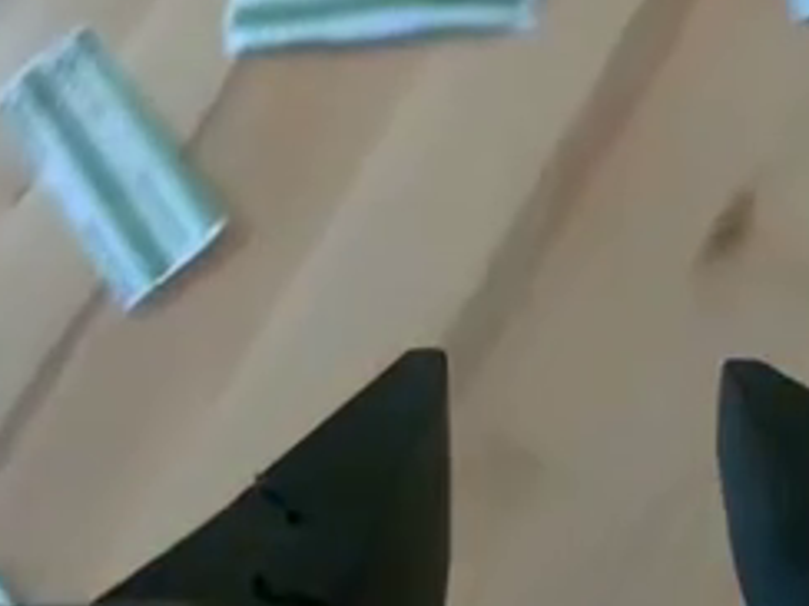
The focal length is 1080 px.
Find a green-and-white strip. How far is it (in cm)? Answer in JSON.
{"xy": [114, 173], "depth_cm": 29.6}
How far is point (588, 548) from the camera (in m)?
0.233
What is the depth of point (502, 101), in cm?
27.6
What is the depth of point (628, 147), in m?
0.263
